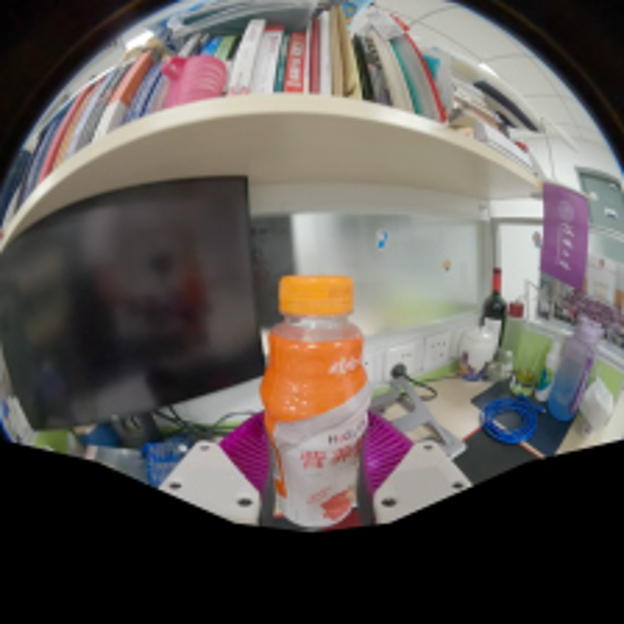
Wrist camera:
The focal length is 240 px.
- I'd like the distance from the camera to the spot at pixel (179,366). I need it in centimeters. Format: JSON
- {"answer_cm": 30.9}
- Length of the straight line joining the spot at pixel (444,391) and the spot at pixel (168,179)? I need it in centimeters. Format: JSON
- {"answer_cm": 68.8}
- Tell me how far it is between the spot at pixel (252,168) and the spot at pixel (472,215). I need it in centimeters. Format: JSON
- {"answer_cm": 54.3}
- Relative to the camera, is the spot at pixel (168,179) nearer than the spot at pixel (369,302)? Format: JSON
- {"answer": true}
